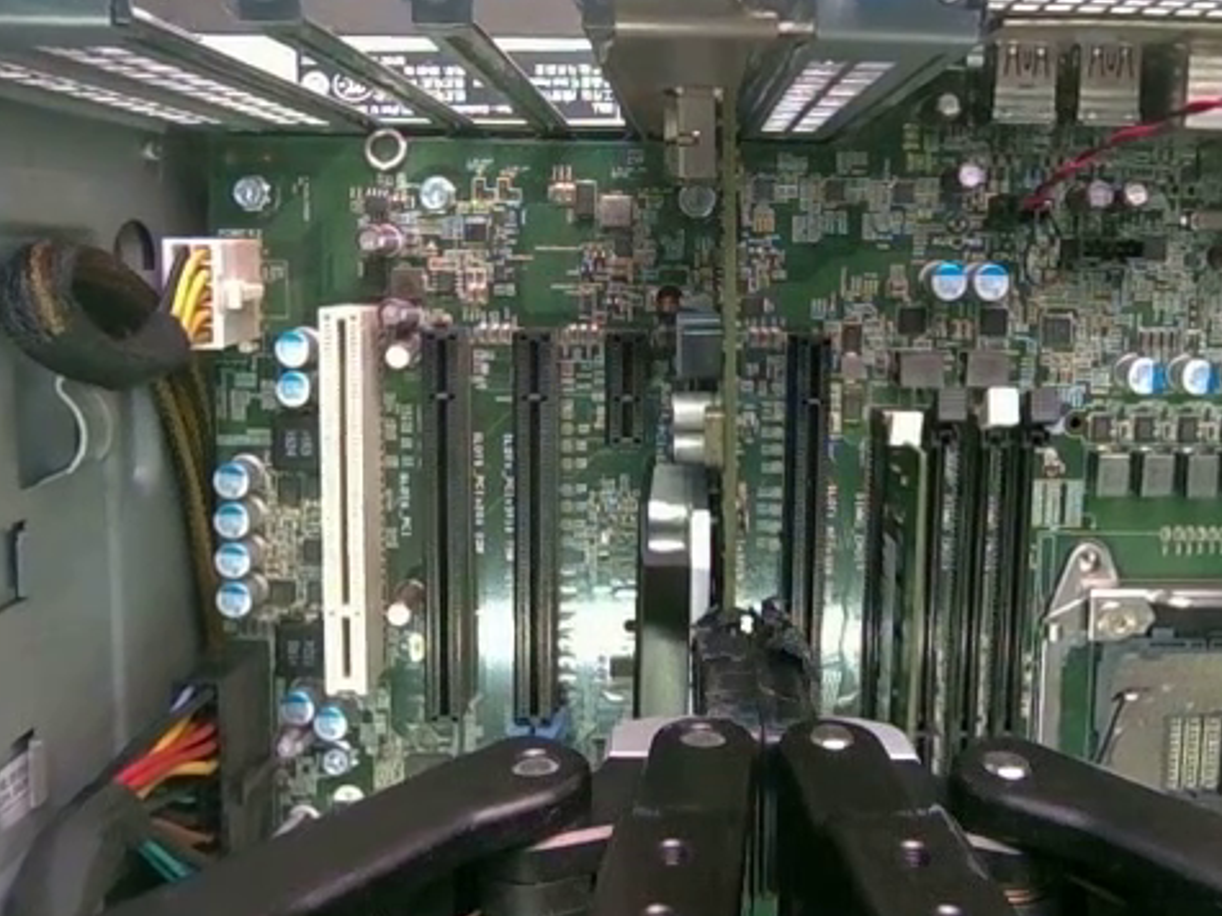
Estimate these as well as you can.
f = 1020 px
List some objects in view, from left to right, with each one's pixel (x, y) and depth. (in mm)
white power connector: [235, 297]; 211 mm
blue capacitor: [235, 559]; 226 mm
blue capacitor: [237, 598]; 226 mm
blue capacitor: [294, 348]; 223 mm
blue capacitor: [294, 389]; 224 mm
blue capacitor: [297, 708]; 229 mm
white PCI slot: [348, 374]; 219 mm
black memory slot: [443, 503]; 232 mm
black memory slot: [536, 400]; 231 mm
black memory slot: [626, 353]; 229 mm
black memory slot: [806, 358]; 230 mm
blue capacitor: [989, 281]; 222 mm

